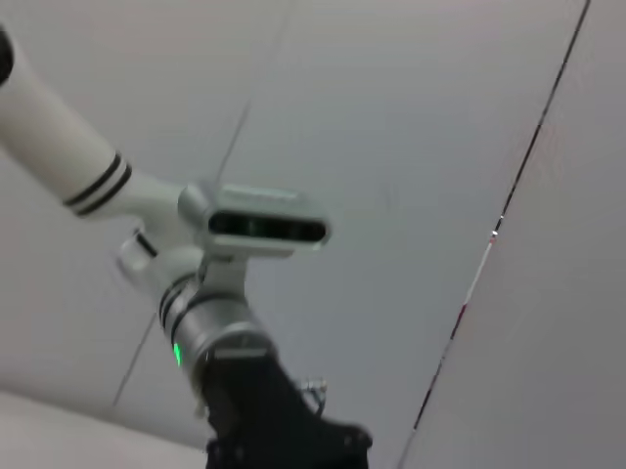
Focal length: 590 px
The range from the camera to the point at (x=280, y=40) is 0.757 m.
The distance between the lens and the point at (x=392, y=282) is 0.815 m.
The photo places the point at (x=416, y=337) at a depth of 0.829 m.
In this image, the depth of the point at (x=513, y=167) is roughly 0.837 m.
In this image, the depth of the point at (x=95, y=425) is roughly 0.729 m.
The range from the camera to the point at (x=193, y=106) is 0.736 m.
